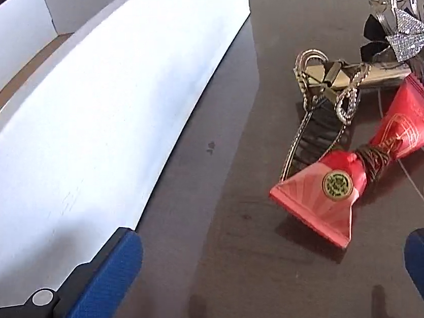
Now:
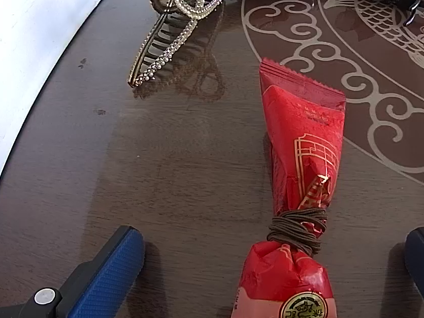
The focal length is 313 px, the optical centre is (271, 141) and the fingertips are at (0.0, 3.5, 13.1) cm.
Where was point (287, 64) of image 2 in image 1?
out of view
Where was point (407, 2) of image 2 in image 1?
out of view
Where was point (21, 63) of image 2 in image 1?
[145, 144]
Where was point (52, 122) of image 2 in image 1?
[184, 216]
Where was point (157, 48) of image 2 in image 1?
[303, 149]
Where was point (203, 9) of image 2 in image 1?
[351, 112]
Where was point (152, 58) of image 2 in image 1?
[298, 161]
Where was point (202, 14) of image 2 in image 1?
[351, 117]
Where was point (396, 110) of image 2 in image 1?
out of view
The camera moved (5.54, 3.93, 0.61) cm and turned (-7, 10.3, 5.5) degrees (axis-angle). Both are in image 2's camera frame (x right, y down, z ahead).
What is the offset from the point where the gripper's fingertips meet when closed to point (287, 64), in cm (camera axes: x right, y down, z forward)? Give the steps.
Same point in image 1: out of view, so can't triangulate
Depth by eye ≈ 17.5 cm
Right of the camera = (x - centre x) * depth / focal length = (287 - 271) * 17.5 / 313 = 0.9 cm
Down from the camera = (y - centre y) * depth / focal length = (64 - 141) * 17.5 / 313 = -4.3 cm
Offset = (right, down, depth) - fingertips = (0.9, -4.3, 17.5) - (0.0, 3.5, 13.1) = (0.9, -7.8, 4.4) cm
Between the fingers? no
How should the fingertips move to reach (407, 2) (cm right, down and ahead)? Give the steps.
Same point in image 1: out of view, so can't triangulate
Depth by eye ≈ 20.5 cm
Right of the camera ≈ 10.4 cm
Down from the camera ≈ -10.5 cm
Offset = (right, down, depth) - fingertips = (10.4, -10.5, 20.5) - (0.0, 3.5, 13.1) = (10.4, -14.0, 7.4) cm
Between the fingers? no
